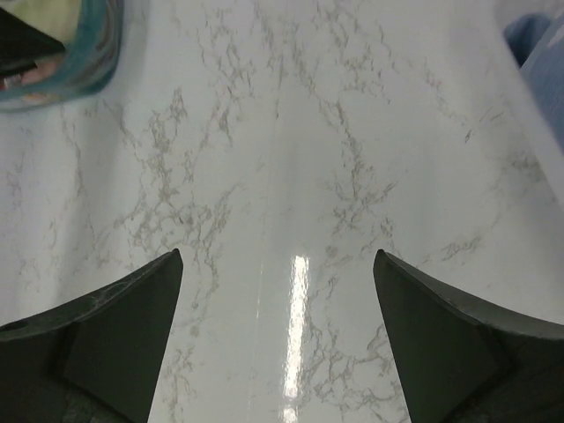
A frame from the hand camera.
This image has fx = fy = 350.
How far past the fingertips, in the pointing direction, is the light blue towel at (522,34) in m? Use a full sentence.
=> The light blue towel at (522,34) lies ahead of the gripper tips, along the gripper axis, by 0.187 metres.
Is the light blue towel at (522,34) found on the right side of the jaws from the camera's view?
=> yes
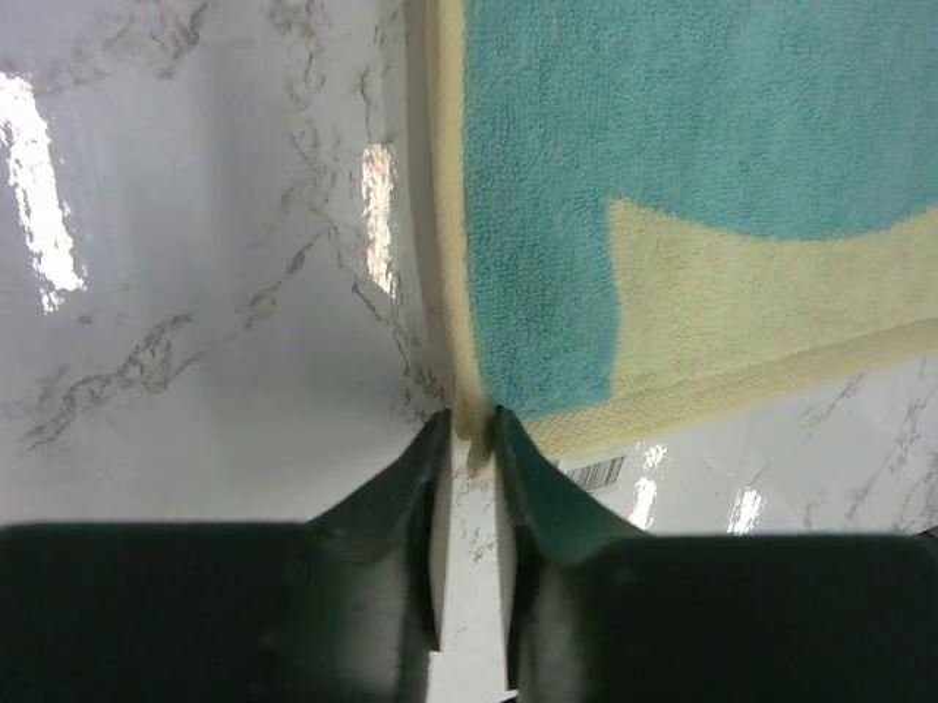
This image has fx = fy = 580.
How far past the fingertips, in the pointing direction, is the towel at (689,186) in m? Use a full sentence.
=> The towel lies ahead of the gripper tips, along the gripper axis, by 0.051 metres.
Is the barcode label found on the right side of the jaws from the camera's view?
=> yes
